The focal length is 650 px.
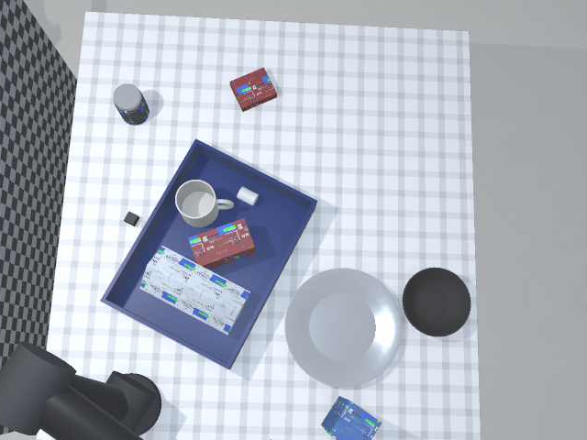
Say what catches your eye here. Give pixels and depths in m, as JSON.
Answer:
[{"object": "mug", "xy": [199, 203], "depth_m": 1.466}, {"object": "cylinder", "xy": [248, 195], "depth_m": 1.448}, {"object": "box", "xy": [253, 89], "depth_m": 1.511}]

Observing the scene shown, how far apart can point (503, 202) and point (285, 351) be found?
3.623 ft

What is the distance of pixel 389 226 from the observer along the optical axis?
147.6 centimetres

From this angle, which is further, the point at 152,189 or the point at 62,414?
the point at 152,189

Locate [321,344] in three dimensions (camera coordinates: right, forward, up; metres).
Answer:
(0.061, 1.409, -0.269)

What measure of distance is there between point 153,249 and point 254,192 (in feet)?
0.848

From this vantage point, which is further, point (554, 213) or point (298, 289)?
point (554, 213)

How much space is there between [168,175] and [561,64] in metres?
1.540

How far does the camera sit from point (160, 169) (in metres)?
1.488

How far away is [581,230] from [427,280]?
0.981 meters

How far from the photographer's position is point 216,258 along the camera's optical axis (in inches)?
53.72

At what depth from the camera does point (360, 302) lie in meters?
1.432

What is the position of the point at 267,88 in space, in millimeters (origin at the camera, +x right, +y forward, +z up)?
(-61, 1512, 306)

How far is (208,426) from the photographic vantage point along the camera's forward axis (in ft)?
4.489

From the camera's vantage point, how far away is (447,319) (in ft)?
4.678

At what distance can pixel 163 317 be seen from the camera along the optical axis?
141.2cm

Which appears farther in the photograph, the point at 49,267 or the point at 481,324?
the point at 481,324

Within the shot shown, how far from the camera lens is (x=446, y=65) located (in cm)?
156.9
